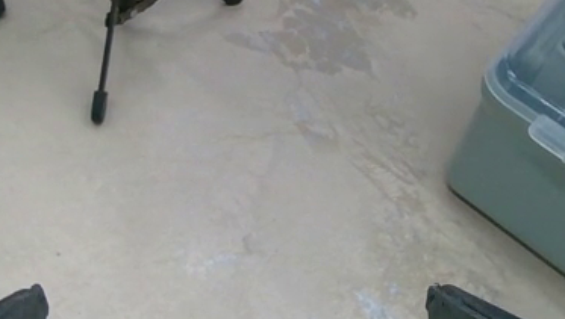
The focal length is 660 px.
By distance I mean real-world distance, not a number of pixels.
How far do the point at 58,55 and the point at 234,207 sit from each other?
175 mm

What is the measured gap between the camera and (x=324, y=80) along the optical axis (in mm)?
503

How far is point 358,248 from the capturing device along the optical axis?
0.42 metres

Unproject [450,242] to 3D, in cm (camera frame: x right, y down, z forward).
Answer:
(11.0, 5.5, 44.0)

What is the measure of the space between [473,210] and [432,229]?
3.7cm

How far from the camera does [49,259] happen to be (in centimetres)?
37.8

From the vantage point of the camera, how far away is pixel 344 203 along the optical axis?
442mm

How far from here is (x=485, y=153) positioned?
41.1 centimetres

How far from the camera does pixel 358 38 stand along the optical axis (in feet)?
1.76

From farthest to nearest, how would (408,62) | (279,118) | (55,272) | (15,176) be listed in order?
(408,62) > (279,118) > (15,176) > (55,272)

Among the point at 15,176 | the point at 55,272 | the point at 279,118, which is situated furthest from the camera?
the point at 279,118

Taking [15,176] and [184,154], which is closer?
[15,176]

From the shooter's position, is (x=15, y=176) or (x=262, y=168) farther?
(x=262, y=168)

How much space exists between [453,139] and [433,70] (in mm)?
70

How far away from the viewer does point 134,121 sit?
447mm

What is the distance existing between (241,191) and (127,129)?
0.09 metres

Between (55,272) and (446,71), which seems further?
(446,71)

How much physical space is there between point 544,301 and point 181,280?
9.09 inches

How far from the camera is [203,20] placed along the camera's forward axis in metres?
0.52

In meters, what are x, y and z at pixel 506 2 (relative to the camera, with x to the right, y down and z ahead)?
(0.203, -0.143, 0.604)

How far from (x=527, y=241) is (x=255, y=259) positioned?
7.06 inches

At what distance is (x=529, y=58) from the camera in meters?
0.37

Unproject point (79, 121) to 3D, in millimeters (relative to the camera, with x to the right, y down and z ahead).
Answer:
(-138, -26, 438)
